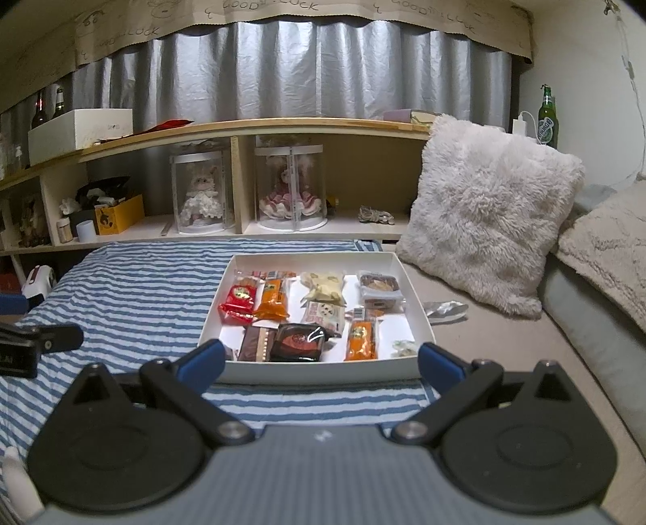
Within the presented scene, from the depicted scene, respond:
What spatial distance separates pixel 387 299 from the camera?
499 millimetres

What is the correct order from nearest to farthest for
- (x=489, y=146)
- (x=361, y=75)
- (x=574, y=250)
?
(x=574, y=250) < (x=489, y=146) < (x=361, y=75)

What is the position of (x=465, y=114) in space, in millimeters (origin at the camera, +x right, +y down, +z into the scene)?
(511, -569, 881)

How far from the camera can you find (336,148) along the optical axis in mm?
908

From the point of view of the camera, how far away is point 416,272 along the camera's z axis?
662mm

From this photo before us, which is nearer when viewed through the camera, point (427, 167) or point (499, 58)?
point (427, 167)

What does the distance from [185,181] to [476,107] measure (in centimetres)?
102.9

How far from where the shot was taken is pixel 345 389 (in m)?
0.372

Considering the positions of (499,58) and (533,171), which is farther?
(499,58)

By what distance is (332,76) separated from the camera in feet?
2.808

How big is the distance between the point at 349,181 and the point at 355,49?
1.571 ft

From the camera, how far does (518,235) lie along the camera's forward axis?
1.592 ft

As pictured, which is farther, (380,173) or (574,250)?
(380,173)

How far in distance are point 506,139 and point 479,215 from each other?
185 millimetres

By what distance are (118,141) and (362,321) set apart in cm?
75.3

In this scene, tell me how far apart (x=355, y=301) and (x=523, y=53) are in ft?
3.972

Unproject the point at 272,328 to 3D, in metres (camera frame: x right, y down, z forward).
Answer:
(-0.078, 0.085, 0.454)

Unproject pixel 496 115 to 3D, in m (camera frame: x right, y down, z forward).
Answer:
(0.668, -0.608, 0.897)

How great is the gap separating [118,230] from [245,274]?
1.832 feet

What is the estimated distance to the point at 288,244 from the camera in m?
0.733

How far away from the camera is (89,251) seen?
0.757m

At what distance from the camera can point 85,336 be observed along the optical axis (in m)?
0.394

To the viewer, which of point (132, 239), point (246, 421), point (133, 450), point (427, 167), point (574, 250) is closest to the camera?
point (133, 450)
